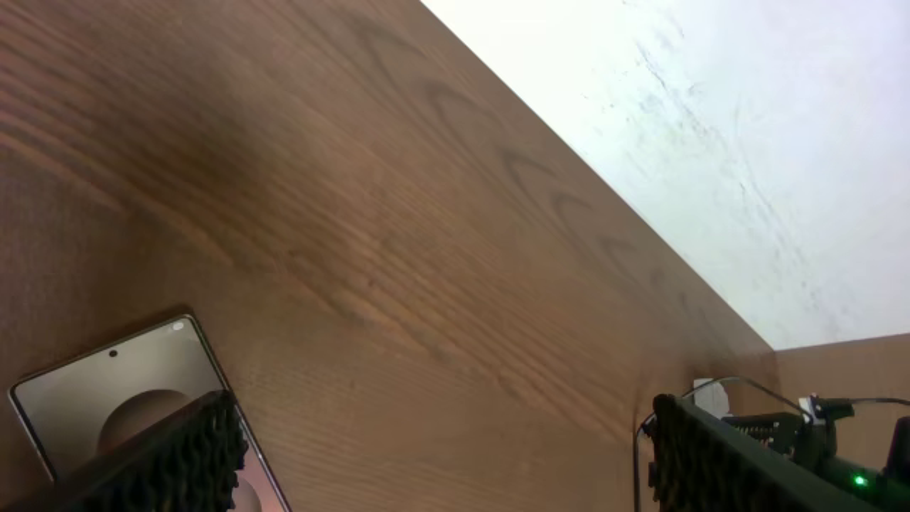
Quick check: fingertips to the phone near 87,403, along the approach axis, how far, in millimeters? 91 millimeters.
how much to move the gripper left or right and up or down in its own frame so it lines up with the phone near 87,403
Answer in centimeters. Left: 17.3 centimeters, down: 8.4 centimeters.
